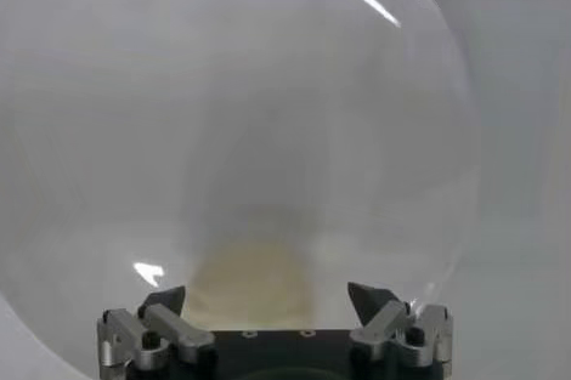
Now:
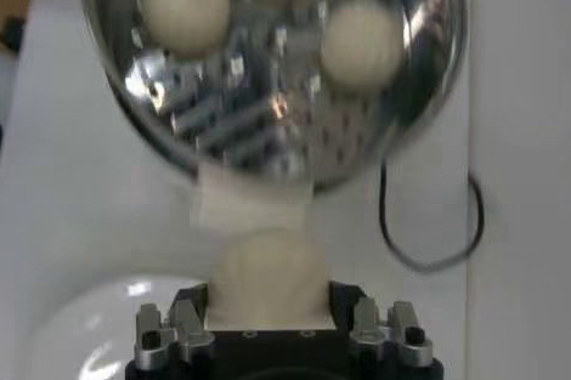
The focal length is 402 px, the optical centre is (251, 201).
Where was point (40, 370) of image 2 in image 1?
[23, 93]
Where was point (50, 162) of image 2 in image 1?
out of view
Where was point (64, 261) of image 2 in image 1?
out of view
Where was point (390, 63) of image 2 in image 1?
out of view
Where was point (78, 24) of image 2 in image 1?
out of view
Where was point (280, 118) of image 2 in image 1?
out of view
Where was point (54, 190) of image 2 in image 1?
out of view
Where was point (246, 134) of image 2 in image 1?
out of view
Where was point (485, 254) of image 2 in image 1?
out of view
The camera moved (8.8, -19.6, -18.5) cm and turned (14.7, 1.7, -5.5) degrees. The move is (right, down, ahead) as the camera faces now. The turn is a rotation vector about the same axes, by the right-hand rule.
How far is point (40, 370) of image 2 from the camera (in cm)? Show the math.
Match in image 1: (23, 93)
Lens distortion: small
With the camera's turn undone = (23, 93) rotated by (-14.7, -1.7, 5.5) degrees = (23, 176)
Shift in y = 176 - 370 = -194 px
Pixels from centre = 176 - 201 = -25 px
Depth = (focal length * move down - pixels from centre * move ahead) / shift = (402 * (-19.6) - (-25) * (-18.5)) / (-194) = (-7879.2 - 462.5) / (-194) = -8341.7 / (-194) = 43.0 cm
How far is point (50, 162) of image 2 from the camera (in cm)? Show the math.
Match in image 1: out of view, so can't triangulate
Depth by eye ~ 46.8 cm
